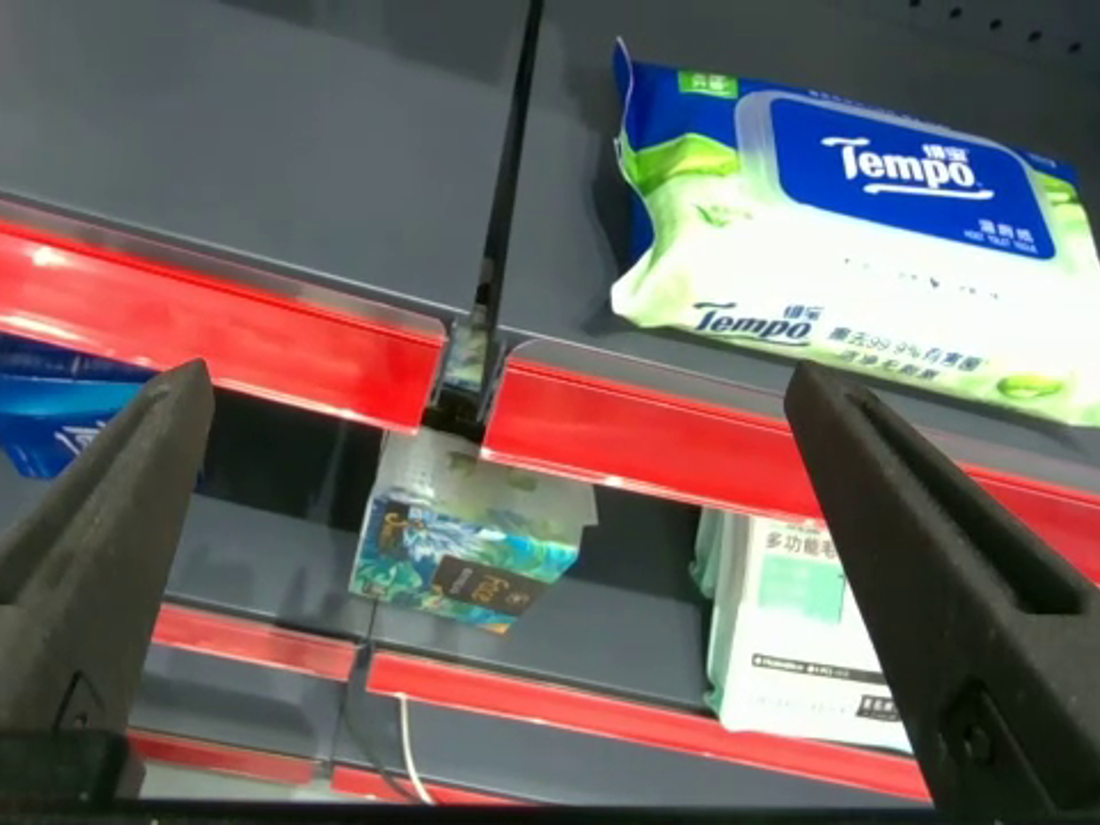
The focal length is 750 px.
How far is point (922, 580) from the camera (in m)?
0.086
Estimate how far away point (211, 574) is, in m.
0.627
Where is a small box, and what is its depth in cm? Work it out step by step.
Position in the image: (473, 523)
Opposite edges: (370, 505), (573, 561)
Size in the image = √((573 - 370)² + (561 - 505)²) = 211 px
True size ≈ 13.7 cm
Distance = focal length × true size / size in the image = 750 × 13.7 / 211 = 48.7 cm
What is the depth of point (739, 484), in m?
0.298
